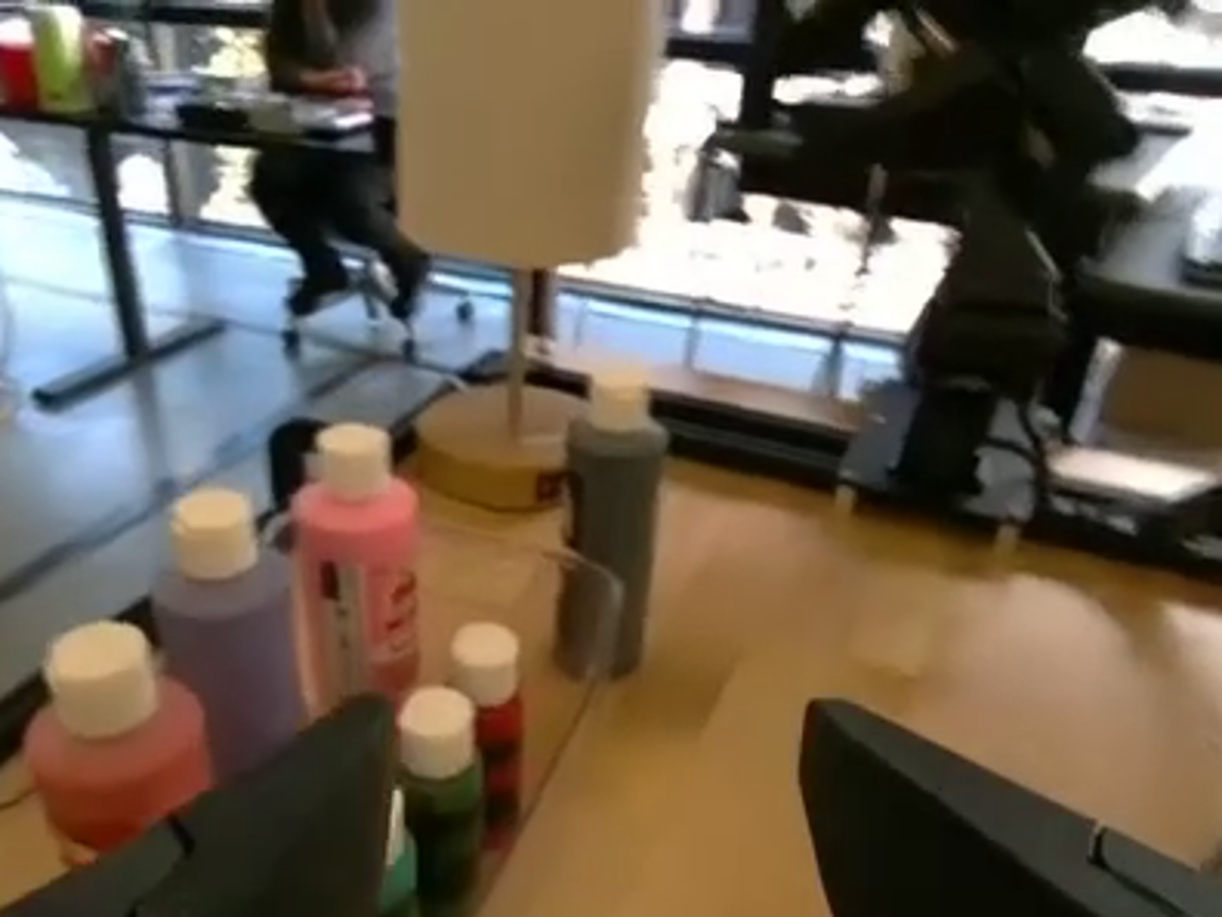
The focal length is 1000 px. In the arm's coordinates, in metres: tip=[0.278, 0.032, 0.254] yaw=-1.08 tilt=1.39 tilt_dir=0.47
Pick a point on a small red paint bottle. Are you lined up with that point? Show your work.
Small red paint bottle: at (482, 643)
Going straight down, the gripper lands: below the image
Offset right in the image ≈ -0.007 m
Offset up in the image ≈ 0.237 m
Image right, in the arm's axes = (cos(yaw), sin(yaw)) = (cos(-1.08), sin(-1.08)) = (0.471, -0.882)
Image up, in the arm's axes = (-sin(yaw), cos(yaw)) = (0.882, 0.471)
Move = offset right * image right + offset up * image up = -0.007 * (0.471, -0.882) + 0.237 * (0.882, 0.471) = (0.206, 0.118) m
Goal = tip + move = (0.278, 0.032) + (0.206, 0.118) = (0.484, 0.150) m
Length of the move = sqrt(0.206^2 + 0.118^2) = 0.237 m
Lined up (within 0.02 m)? 0.237 >= 0.02, so no
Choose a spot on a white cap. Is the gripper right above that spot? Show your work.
White cap: at (100, 665)
Going straight down, the gripper lands: below the image
Offset right in the image ≈ -0.115 m
Offset up in the image ≈ 0.141 m
Image right, in the arm's axes = (cos(yaw), sin(yaw)) = (cos(-1.08), sin(-1.08)) = (0.471, -0.882)
Image up, in the arm's axes = (-sin(yaw), cos(yaw)) = (0.882, 0.471)
Move = offset right * image right + offset up * image up = -0.115 * (0.471, -0.882) + 0.141 * (0.882, 0.471) = (0.070, 0.168) m
Goal = tip + move = (0.278, 0.032) + (0.070, 0.168) = (0.348, 0.200) m
Length of the move = sqrt(0.070^2 + 0.168^2) = 0.182 m
Lined up (within 0.02 m)? 0.182 >= 0.02, so no
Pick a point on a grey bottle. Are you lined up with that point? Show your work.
Grey bottle: at (621, 443)
Going straight down, the gripper lands: below the image
Offset right in the image ≈ 0.054 m
Offset up in the image ≈ 0.347 m
Image right, in the arm's axes = (cos(yaw), sin(yaw)) = (cos(-1.08), sin(-1.08)) = (0.471, -0.882)
Image up, in the arm's axes = (-sin(yaw), cos(yaw)) = (0.882, 0.471)
Move = offset right * image right + offset up * image up = 0.054 * (0.471, -0.882) + 0.347 * (0.882, 0.471) = (0.331, 0.116) m
Goal = tip + move = (0.278, 0.032) + (0.331, 0.116) = (0.609, 0.148) m
Length of the move = sqrt(0.331^2 + 0.116^2) = 0.351 m
Lined up (within 0.02 m)? 0.351 >= 0.02, so no
